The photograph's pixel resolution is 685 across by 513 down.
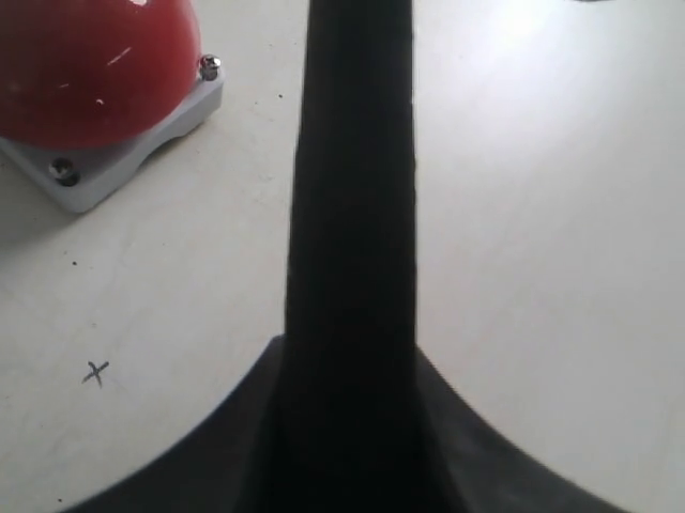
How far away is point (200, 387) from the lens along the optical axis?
0.209 m

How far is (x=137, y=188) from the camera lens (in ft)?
0.737

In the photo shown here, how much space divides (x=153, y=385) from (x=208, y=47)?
0.157 metres

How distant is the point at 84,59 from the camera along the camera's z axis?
0.560 ft

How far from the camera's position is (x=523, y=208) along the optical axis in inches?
11.38

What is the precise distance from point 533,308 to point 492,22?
0.176m

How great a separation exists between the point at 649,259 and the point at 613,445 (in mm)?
109

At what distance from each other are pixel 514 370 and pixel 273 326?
12.0 centimetres

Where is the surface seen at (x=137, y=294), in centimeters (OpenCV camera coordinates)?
(-8.1, 2.5, 21.2)

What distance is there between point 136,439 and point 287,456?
5.90 inches

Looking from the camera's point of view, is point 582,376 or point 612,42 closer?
point 582,376

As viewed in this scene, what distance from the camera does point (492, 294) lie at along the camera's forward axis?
26.6cm

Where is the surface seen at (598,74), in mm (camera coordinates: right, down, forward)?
(166, -102, 342)

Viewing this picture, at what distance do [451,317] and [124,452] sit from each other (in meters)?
0.150

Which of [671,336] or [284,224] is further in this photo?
[671,336]

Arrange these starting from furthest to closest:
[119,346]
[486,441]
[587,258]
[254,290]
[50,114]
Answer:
[587,258], [254,290], [119,346], [50,114], [486,441]

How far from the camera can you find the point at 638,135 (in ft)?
1.104

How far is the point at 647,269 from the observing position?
0.998 feet

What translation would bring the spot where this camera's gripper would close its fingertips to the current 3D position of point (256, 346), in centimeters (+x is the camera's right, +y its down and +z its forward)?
(-3.7, 1.6, 10.1)

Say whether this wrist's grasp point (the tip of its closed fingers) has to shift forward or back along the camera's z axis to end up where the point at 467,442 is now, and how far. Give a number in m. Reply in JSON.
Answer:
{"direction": "back", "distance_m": 0.047}

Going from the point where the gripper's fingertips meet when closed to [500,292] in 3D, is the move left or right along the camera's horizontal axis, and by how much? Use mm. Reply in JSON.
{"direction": "right", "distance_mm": 79}

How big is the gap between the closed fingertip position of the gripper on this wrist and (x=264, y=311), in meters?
0.112

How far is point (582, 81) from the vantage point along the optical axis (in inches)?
13.20

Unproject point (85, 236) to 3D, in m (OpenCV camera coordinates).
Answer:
(-0.102, 0.002, 0.212)

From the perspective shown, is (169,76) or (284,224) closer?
(169,76)

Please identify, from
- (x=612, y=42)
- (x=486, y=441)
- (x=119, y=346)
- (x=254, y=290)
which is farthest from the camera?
(x=612, y=42)

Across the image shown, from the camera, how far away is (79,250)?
0.210m
